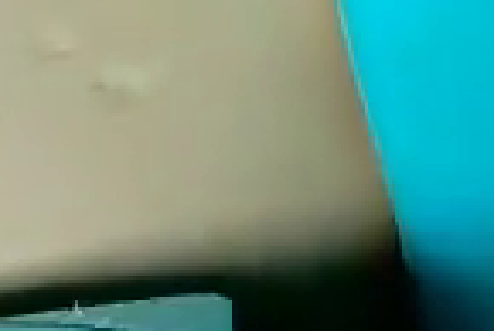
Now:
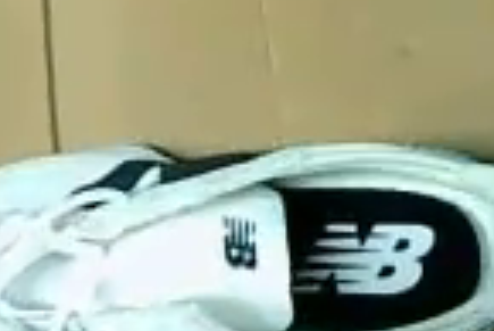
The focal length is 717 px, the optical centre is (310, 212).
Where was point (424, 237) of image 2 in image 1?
out of view
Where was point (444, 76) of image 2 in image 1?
[188, 126]
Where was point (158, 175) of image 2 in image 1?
out of view
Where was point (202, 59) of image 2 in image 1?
out of view
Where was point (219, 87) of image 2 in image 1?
out of view
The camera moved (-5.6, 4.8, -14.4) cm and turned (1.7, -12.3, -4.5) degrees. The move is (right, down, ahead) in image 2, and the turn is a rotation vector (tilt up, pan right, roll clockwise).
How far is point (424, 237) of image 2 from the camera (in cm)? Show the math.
In image 1: out of view, so can't triangulate
Depth by eye ~ 29.1 cm
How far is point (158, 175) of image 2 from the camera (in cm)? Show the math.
In image 1: out of view, so can't triangulate
Depth by eye ~ 27.6 cm
